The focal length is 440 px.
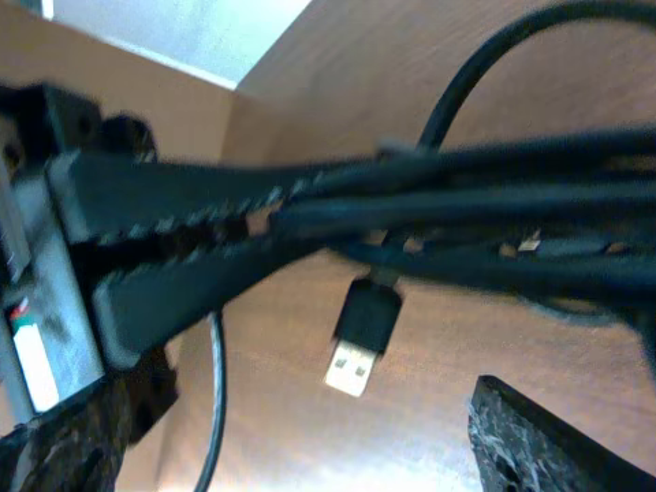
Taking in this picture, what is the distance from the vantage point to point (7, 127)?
0.105 meters

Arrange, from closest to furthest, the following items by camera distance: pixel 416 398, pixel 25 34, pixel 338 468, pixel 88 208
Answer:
pixel 88 208 → pixel 416 398 → pixel 338 468 → pixel 25 34

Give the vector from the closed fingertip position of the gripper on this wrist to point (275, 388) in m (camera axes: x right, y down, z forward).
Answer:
(-0.052, 0.123, 0.391)

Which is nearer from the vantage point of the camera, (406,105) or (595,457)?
(595,457)

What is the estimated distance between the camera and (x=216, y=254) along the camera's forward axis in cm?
10.8

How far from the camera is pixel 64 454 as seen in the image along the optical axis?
0.215 feet

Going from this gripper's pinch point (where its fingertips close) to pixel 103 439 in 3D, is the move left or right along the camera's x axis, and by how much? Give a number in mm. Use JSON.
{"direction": "left", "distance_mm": 35}

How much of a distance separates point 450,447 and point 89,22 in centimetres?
89.7

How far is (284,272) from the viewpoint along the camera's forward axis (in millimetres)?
534

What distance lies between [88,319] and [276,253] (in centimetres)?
4.7

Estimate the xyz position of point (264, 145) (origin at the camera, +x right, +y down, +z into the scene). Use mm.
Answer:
(-102, -159, 699)

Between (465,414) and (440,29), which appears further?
(440,29)

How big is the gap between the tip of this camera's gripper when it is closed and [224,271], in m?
0.037

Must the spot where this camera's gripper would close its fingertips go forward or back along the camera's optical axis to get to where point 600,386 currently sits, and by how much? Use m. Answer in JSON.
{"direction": "forward", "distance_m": 0.118}

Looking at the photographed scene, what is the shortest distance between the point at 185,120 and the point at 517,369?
0.819 m

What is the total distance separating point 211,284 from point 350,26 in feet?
1.663

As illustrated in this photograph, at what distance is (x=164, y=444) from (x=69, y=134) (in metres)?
0.826

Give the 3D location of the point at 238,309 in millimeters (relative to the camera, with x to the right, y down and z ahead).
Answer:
(-130, 92, 637)

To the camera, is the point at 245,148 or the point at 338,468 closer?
the point at 338,468

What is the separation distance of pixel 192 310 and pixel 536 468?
0.077 meters

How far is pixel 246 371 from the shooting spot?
56.4 centimetres

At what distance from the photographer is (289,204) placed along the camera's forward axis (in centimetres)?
10.9

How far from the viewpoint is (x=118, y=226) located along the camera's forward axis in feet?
0.330

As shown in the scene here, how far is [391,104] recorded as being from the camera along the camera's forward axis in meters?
0.417

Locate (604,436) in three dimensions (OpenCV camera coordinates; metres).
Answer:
(0.124, 0.086, 0.207)

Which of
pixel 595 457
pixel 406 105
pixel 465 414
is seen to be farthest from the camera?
pixel 406 105

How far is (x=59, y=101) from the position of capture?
12.0 cm
